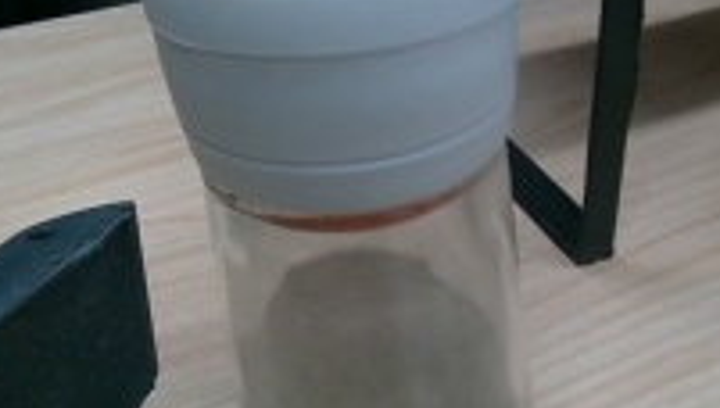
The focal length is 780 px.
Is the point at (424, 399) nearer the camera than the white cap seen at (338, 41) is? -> no
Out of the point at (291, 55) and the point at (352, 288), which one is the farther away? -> the point at (352, 288)
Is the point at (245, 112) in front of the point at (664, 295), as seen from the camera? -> yes
